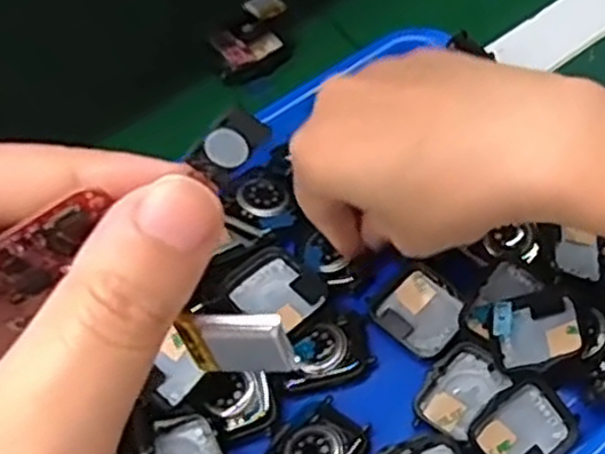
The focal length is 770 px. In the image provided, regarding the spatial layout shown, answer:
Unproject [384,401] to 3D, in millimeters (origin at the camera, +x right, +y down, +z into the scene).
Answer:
(37, 78, 345)

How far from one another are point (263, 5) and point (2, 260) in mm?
384

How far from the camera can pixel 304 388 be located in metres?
0.35

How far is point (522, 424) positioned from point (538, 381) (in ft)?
0.07

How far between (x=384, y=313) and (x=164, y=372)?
9.6 cm

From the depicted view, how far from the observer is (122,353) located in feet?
0.45

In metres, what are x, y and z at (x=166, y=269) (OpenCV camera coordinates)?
(-0.021, 0.008, 0.143)

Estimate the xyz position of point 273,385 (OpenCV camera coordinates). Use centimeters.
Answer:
(-1.1, 7.0, 35.2)

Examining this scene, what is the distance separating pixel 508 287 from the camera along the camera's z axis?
337mm

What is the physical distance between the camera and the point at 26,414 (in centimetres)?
13.0

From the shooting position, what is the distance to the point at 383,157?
27.6 cm

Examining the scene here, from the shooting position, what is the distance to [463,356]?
0.34 meters

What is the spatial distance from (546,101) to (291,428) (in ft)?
0.58

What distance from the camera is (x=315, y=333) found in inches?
14.10

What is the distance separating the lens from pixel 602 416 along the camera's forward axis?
309 millimetres

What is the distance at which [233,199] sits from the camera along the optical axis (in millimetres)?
396
